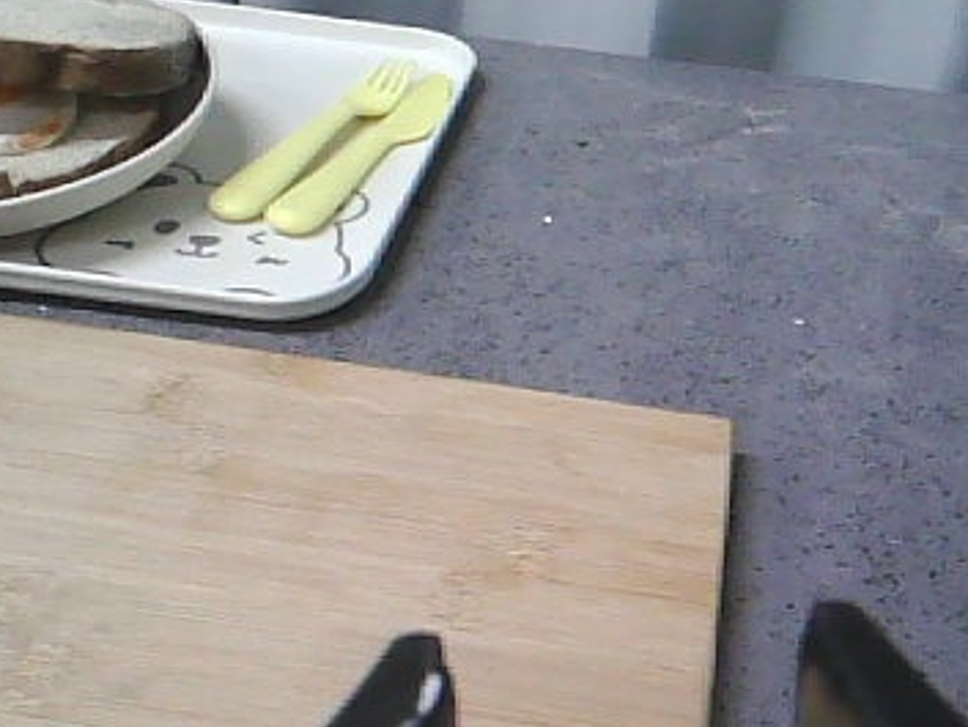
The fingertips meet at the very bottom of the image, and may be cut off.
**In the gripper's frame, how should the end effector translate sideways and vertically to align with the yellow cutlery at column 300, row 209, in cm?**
Aligning the claw with the yellow cutlery at column 300, row 209 in the tool frame takes 12.8 cm to the left and 6.3 cm down.

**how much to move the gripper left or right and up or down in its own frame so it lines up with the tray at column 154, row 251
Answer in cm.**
The alignment correction needed for the tray at column 154, row 251 in the gripper frame is 17.6 cm to the left and 7.2 cm down.

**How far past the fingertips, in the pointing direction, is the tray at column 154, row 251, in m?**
About 0.387 m.

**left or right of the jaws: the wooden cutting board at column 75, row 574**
It's left for the wooden cutting board at column 75, row 574.

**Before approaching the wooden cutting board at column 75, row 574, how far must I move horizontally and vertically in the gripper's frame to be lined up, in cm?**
Move the gripper 14.2 cm to the left and 10.5 cm down.

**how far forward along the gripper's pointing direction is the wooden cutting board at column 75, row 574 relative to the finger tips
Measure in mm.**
About 207 mm along the axis.

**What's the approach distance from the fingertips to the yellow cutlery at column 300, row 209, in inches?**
Approx. 16.3 in.

